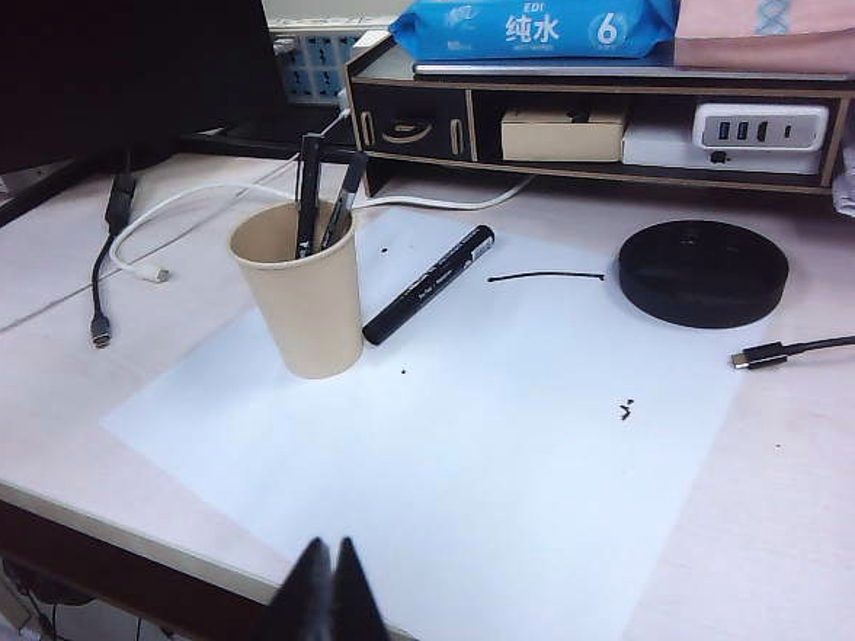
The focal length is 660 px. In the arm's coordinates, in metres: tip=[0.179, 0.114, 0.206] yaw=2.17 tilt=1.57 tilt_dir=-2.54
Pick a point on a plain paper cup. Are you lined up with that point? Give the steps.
Plain paper cup: pixel (304, 301)
Spot straight below the gripper: below the picture
Error right in the picture ≈ -0.064 m
Error up in the picture ≈ 0.248 m
Picture right, in the arm's axes = (cos(yaw), sin(yaw)) = (cos(2.17), sin(2.17)) = (-0.564, 0.826)
Picture up, in the arm's axes = (-sin(yaw), cos(yaw)) = (-0.826, -0.564)
Move = error right × picture right + error up × picture up = -0.064 × (-0.564, 0.826) + 0.248 × (-0.826, -0.564) = (-0.169, -0.193) m
Goal = tip + move = (0.179, 0.114) + (-0.169, -0.193) = (0.010, -0.079) m
Distance to move = √((-0.169)² + (-0.193)²) = 0.257 m
Lined up (within 0.02 m)? 0.257 ≥ 0.02, so no
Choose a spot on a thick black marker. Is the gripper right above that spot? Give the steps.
Thick black marker: pixel (428, 285)
Spot straight below the gripper: below the picture
Error right in the picture ≈ 0.002 m
Error up in the picture ≈ 0.329 m
Picture right, in the arm's axes = (cos(yaw), sin(yaw)) = (cos(2.17), sin(2.17)) = (-0.564, 0.826)
Picture up, in the arm's axes = (-sin(yaw), cos(yaw)) = (-0.826, -0.564)
Move = error right × picture right + error up × picture up = 0.002 × (-0.564, 0.826) + 0.329 × (-0.826, -0.564) = (-0.273, -0.184) m
Goal = tip + move = (0.179, 0.114) + (-0.273, -0.184) = (-0.094, -0.070) m
Distance to move = √((-0.273)² + (-0.184)²) = 0.329 m
Lined up (within 0.02 m)? 0.329 ≥ 0.02, so no
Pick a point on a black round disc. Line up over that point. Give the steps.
Black round disc: pixel (701, 271)
Spot straight below the gripper: below the picture
Error right in the picture ≈ 0.183 m
Error up in the picture ≈ 0.321 m
Picture right, in the arm's axes = (cos(yaw), sin(yaw)) = (cos(2.17), sin(2.17)) = (-0.564, 0.826)
Picture up, in the arm's axes = (-sin(yaw), cos(yaw)) = (-0.826, -0.564)
Move = error right × picture right + error up × picture up = 0.183 × (-0.564, 0.826) + 0.321 × (-0.826, -0.564) = (-0.368, -0.030) m
Goal = tip + move = (0.179, 0.114) + (-0.368, -0.030) = (-0.189, 0.084) m
Distance to move = √((-0.368)² + (-0.030)²) = 0.369 m
Lined up already (within 0.02 m)? 0.369 ≥ 0.02, so no
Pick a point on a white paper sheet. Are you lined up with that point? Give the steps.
White paper sheet: pixel (477, 438)
Spot straight below the gripper: below the picture
Error right in the picture ≈ 0.024 m
Error up in the picture ≈ 0.198 m
Picture right, in the arm's axes = (cos(yaw), sin(yaw)) = (cos(2.17), sin(2.17)) = (-0.564, 0.826)
Picture up, in the arm's axes = (-sin(yaw), cos(yaw)) = (-0.826, -0.564)
Move = error right × picture right + error up × picture up = 0.024 × (-0.564, 0.826) + 0.198 × (-0.826, -0.564) = (-0.177, -0.092) m
Goal = tip + move = (0.179, 0.114) + (-0.177, -0.092) = (0.002, 0.022) m
Distance to move = √((-0.177)² + (-0.092)²) = 0.199 m
Lined up (within 0.02 m)? 0.199 ≥ 0.02, so no
